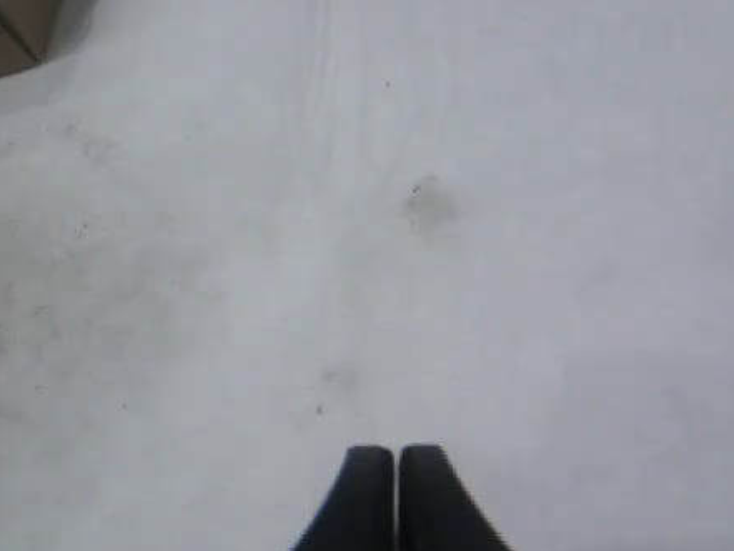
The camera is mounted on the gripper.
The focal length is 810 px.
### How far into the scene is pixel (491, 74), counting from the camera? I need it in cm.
It's 27.4 cm away.

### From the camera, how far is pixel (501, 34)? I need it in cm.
Looks like 28.3 cm.

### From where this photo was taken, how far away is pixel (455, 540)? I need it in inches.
The camera is 3.5 in from pixel (455, 540).

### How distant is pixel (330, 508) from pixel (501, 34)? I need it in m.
roughly 0.224 m

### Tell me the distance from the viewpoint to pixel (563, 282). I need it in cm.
It's about 21.9 cm away.

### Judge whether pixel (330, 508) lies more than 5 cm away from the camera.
yes

